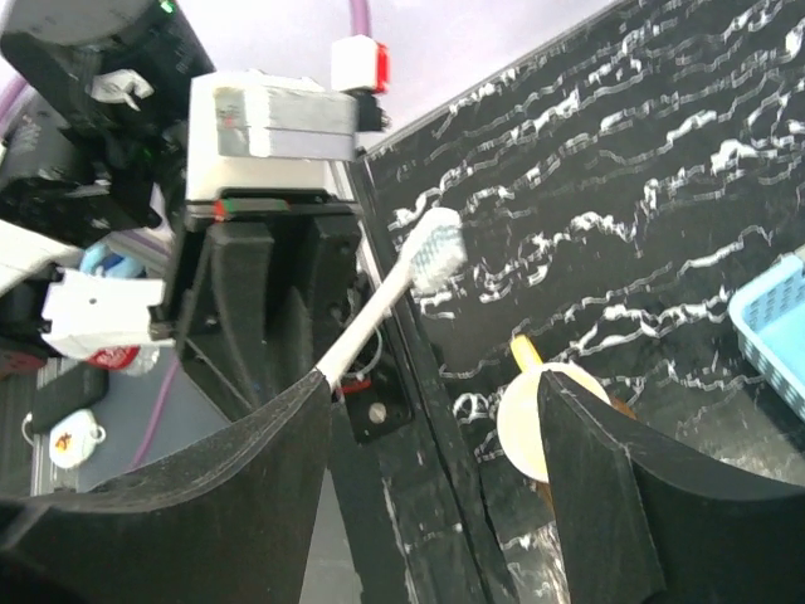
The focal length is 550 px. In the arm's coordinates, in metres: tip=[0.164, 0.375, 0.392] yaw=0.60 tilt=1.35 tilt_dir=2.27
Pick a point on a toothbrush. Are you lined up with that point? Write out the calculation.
Toothbrush: at (429, 263)
Spot straight below the gripper: (610, 509)
Error right in the image ≈ 0.001 m
Error up in the image ≈ 0.032 m
Image right, in the arm's axes = (cos(yaw), sin(yaw)) = (cos(0.60), sin(0.60)) = (0.825, 0.565)
Image up, in the arm's axes = (-sin(yaw), cos(yaw)) = (-0.565, 0.825)
Move = error right × image right + error up × image up = 0.001 × (0.825, 0.565) + 0.032 × (-0.565, 0.825) = (-0.017, 0.027) m
New position = tip + move = (0.164, 0.375) + (-0.017, 0.027) = (0.147, 0.402) m
Length of the move = √((-0.017)² + 0.027²) = 0.032 m
Lined up (within 0.02 m)? 0.032 ≥ 0.02, so no
